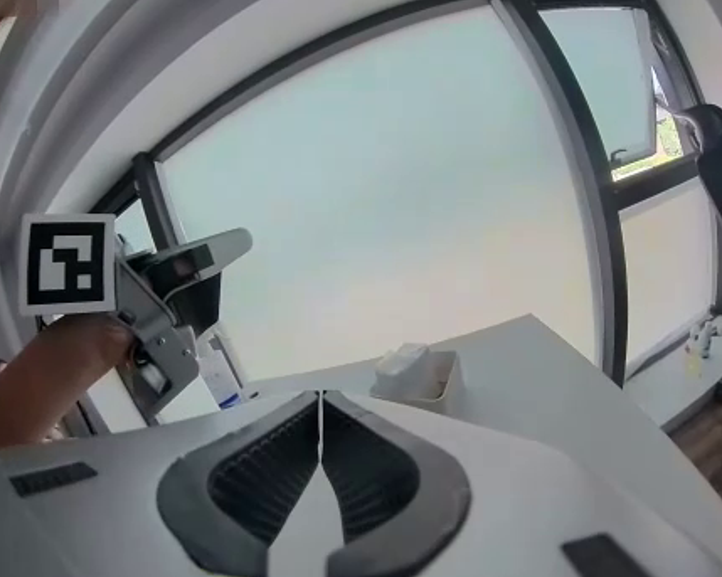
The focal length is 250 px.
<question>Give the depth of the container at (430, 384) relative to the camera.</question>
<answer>40.8 cm</answer>
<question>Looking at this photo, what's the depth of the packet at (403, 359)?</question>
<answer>39.0 cm</answer>
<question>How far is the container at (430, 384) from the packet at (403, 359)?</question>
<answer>7.1 cm</answer>
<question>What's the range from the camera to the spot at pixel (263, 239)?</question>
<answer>94.0 cm</answer>
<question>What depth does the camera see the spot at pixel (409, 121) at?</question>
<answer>77.7 cm</answer>
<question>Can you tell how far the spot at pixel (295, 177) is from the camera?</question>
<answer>86.4 cm</answer>
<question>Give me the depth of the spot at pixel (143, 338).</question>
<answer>13.6 cm</answer>
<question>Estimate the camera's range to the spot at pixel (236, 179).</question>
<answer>88.5 cm</answer>
